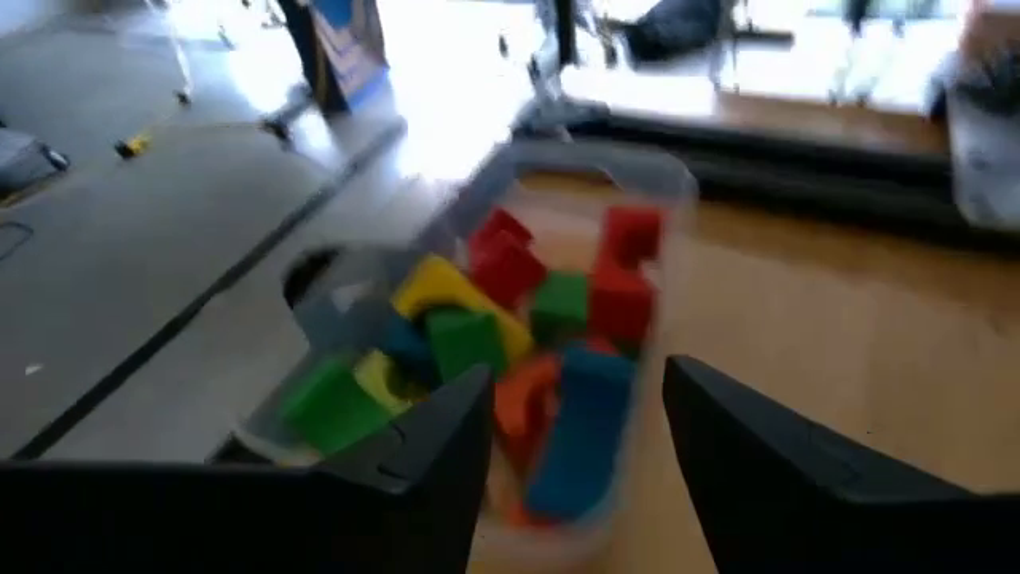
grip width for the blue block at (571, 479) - 2.5 centimeters.
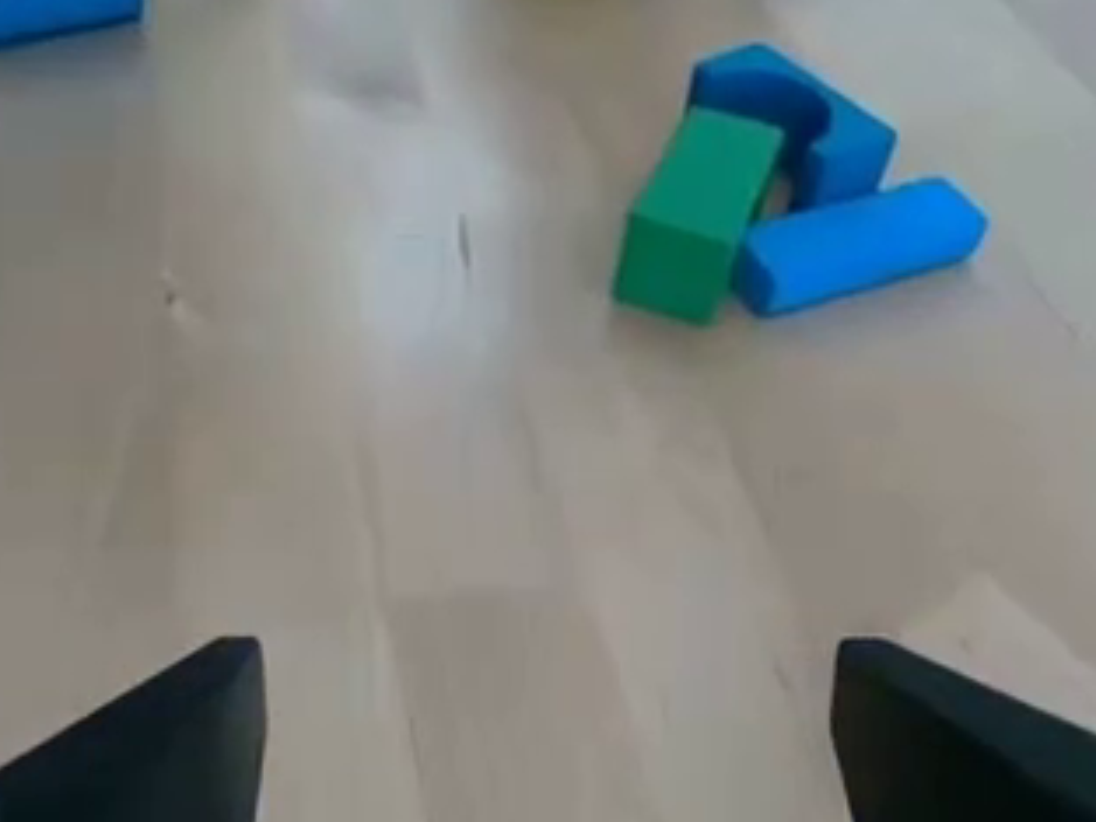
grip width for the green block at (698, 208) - 2.9 centimeters.
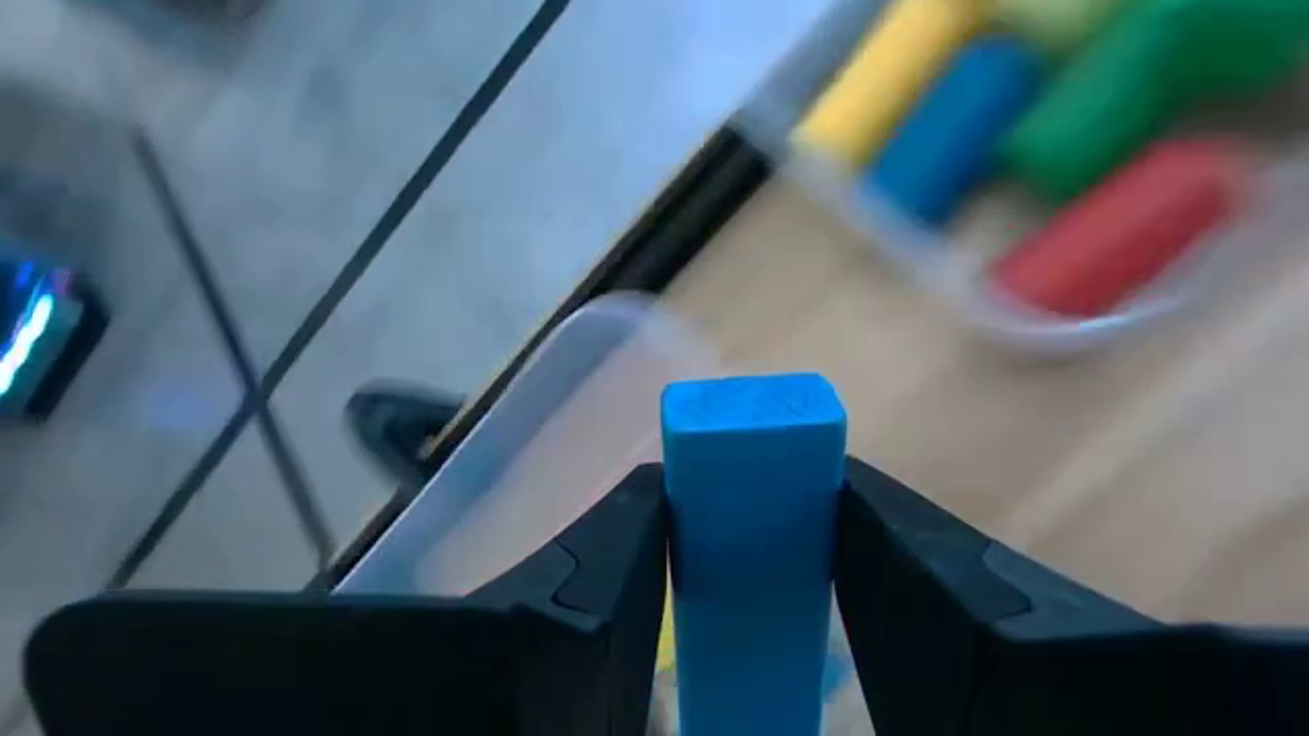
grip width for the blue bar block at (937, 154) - 2.7 centimeters.
